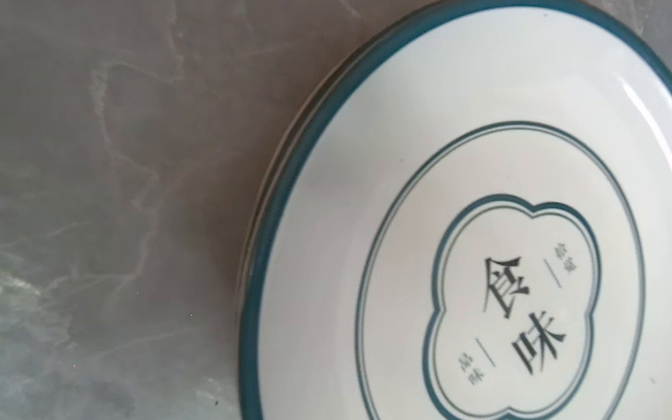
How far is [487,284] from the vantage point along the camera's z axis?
156mm

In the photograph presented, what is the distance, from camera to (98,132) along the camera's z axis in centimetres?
14.6

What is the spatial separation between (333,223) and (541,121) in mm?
79

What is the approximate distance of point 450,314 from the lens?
0.153 m

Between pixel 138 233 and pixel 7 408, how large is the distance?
0.177 feet

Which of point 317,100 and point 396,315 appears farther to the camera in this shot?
point 396,315

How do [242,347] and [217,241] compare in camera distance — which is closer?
[242,347]

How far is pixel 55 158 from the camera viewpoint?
0.470ft

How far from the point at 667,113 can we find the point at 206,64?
0.155 meters

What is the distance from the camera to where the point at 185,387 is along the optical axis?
6.25 inches

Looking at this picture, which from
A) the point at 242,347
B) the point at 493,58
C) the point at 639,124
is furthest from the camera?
the point at 639,124

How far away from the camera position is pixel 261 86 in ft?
0.521

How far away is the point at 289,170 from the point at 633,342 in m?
0.148

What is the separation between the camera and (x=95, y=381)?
0.151 metres

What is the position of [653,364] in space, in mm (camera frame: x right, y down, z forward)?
(121, 55, 181)

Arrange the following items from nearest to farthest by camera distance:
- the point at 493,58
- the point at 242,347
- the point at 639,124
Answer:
the point at 242,347 < the point at 493,58 < the point at 639,124

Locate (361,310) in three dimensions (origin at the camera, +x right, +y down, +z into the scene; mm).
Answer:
(8, 27, 143)

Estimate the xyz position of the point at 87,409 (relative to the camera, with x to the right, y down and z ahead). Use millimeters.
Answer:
(-69, 53, 151)

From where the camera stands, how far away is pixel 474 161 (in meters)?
0.151

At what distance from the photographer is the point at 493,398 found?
0.161 metres

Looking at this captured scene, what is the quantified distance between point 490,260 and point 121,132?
116 mm

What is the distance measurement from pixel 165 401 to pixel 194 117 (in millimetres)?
80
